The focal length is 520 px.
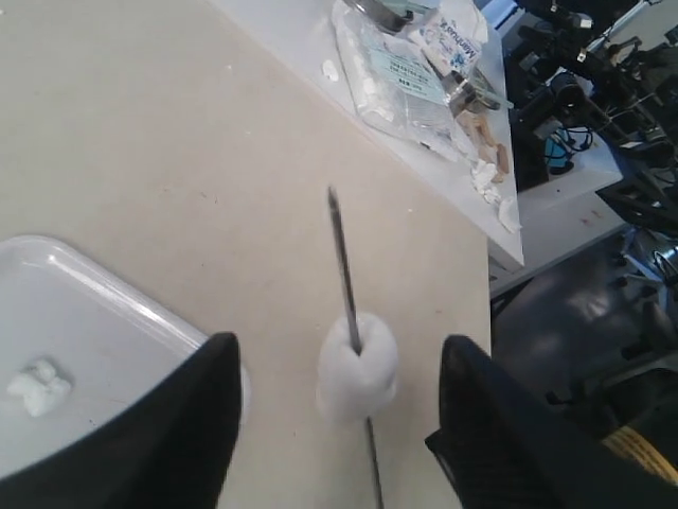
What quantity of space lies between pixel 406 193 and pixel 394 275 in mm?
181

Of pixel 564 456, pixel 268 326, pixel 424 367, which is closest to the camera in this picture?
pixel 564 456

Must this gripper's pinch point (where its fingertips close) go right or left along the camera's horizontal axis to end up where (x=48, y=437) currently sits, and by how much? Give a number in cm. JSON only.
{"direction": "left", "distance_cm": 16.1}

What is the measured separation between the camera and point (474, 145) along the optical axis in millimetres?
977

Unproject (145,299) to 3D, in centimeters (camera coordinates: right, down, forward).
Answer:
(-13.7, 4.9, 37.3)

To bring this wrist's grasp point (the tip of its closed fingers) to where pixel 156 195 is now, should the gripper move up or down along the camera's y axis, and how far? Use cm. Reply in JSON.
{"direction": "up", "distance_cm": 6.2}

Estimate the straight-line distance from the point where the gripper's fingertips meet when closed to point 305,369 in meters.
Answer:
0.328

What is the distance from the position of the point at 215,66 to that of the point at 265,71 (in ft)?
0.285

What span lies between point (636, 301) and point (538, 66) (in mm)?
2776

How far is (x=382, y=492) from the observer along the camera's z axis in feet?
1.345

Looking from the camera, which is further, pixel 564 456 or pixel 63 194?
pixel 63 194

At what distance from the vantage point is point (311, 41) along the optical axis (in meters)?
0.836

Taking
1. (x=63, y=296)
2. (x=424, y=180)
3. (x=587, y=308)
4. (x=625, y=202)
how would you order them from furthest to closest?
(x=587, y=308) → (x=625, y=202) → (x=424, y=180) → (x=63, y=296)

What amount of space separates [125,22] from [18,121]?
0.711ft

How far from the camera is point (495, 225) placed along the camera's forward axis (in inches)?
34.07

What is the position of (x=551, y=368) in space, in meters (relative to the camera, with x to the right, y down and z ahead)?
(0.980, 0.632, 2.411)

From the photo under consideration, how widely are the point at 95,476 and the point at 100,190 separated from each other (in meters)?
0.389

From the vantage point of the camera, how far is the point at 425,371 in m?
0.533

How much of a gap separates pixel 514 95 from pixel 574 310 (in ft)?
6.093

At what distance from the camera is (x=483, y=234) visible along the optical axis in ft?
2.712

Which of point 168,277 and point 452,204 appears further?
point 452,204

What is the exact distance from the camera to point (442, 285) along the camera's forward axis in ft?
2.151

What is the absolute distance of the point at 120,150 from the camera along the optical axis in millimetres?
453

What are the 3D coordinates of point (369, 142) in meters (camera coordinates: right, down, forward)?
(0.046, -0.130, 0.771)

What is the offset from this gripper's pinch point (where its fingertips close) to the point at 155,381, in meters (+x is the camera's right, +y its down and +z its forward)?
(-0.122, 0.067, 0.227)

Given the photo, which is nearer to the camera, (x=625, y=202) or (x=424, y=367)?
(x=424, y=367)

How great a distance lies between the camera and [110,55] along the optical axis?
521 mm
